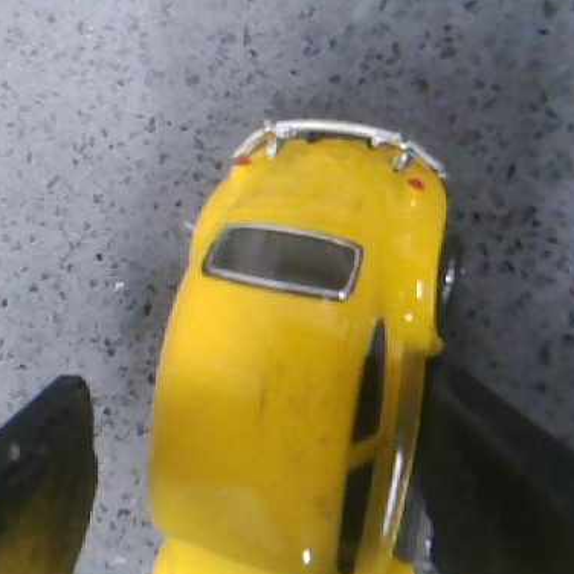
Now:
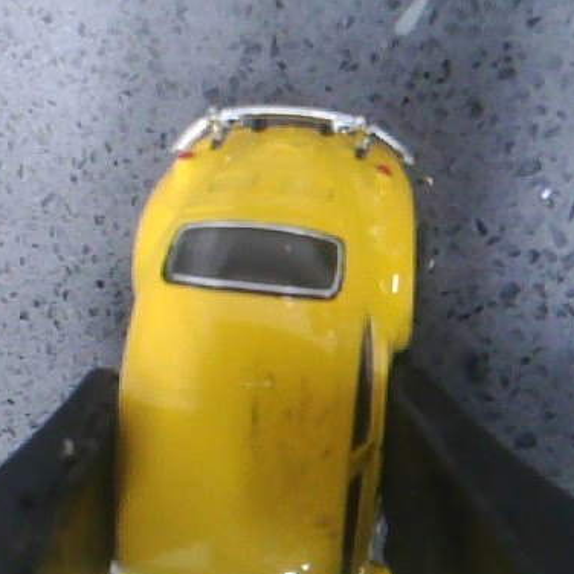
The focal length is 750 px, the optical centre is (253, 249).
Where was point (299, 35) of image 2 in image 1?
[270, 25]
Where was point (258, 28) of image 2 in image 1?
[234, 19]
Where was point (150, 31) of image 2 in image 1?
[140, 26]
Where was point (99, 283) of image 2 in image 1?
[99, 256]
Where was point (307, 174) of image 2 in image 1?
moved
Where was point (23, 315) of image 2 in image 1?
[34, 286]
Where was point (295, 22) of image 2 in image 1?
[266, 12]
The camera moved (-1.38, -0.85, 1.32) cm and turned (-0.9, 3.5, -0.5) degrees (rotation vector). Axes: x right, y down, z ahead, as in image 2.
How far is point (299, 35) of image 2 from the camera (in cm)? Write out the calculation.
In image 1: (270, 25)
Lens distortion: small
With the camera's turn undone = (270, 25) rotated by (0.9, -3.5, 0.5) degrees = (226, 12)
Shift in x = 226 - 299 = -73 px
Pixels from centre = 226 - 253 = -27 px
Depth = (focal length · move right - pixels from centre · move ahead) / shift = (750 · (-1.38) - (-27) · 1.32) / (-73) = (-1035 - (-35.64)) / (-73) = -999.36 / (-73) = 13.7 cm
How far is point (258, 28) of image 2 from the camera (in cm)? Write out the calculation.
In image 1: (234, 19)
Lens distortion: small
With the camera's turn undone = (234, 19) rotated by (0.9, -3.5, 0.5) degrees = (190, 5)
Shift in x = 190 - 258 = -68 px
Pixels from centre = 190 - 253 = -63 px
Depth = (focal length · move right - pixels from centre · move ahead) / shift = (750 · (-1.38) - (-63) · 1.32) / (-68) = (-1035 - (-83.16)) / (-68) = -951.84 / (-68) = 14.0 cm
